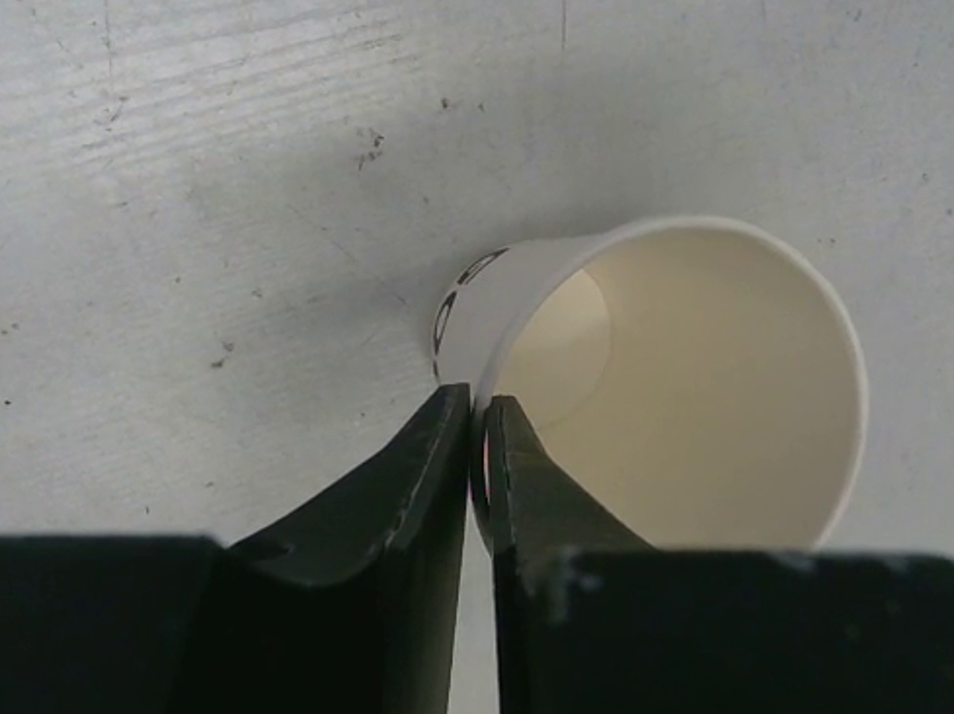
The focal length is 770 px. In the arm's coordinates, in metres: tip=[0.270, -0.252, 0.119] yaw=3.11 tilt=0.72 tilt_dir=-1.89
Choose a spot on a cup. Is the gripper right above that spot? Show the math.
Cup: at (677, 357)
Going straight down, the gripper lands at: (477, 407)
Gap right in the picture ≈ 0.067 m
Gap up in the picture ≈ -0.007 m (measured parallel to the ground, though from here the point appears above the landing spot)
Picture right, in the arm's axes = (cos(yaw), sin(yaw)) = (cos(3.11), sin(3.11)) = (-1.000, 0.032)
Picture up, in the arm's axes = (-sin(yaw), cos(yaw)) = (-0.032, -1.000)
Move = gap right * picture right + gap up * picture up = 0.067 * (-1.000, 0.032) + (-0.007) * (-0.032, -1.000) = (-0.067, 0.009) m
Target = tip + move = (0.270, -0.252) + (-0.067, 0.009) = (0.203, -0.243) m
Length of the move = sqrt((-0.067)^2 + 0.009^2) = 0.068 m
Lined up (within 0.02 m)? 0.068 >= 0.02, so no
